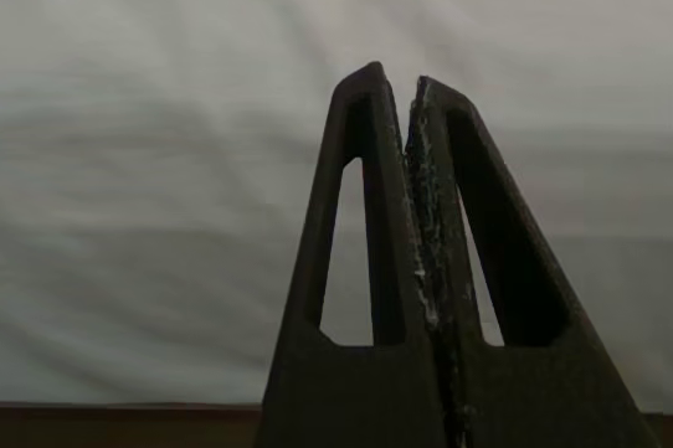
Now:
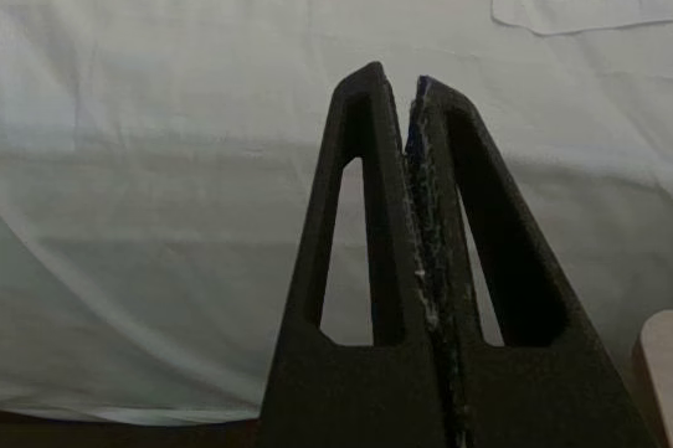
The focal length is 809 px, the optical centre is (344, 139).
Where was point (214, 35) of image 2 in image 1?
[595, 28]
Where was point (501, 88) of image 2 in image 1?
out of view
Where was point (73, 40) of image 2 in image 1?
[451, 33]
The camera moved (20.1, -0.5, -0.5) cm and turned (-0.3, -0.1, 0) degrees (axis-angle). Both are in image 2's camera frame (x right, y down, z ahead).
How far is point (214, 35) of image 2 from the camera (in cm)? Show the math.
Match in image 1: (595, 28)
Lens distortion: small
With the camera's turn undone = (595, 28) rotated by (0.3, 0.1, 0) degrees = (597, 24)
Disparity in x = 597 - 214 = 383 px
Pixels from centre = 597 - 344 = 253 px
Depth = (focal length × move right - pixels from centre × move ahead) / disparity = (809 × 20.1 - 253 × (-0.5)) / 383 = (16260.9 - (-126.5)) / 383 = 16387.4 / 383 = 42.8 cm
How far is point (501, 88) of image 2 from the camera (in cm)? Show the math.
Match in image 1: out of view, so can't triangulate
Depth by eye ≈ 40.5 cm
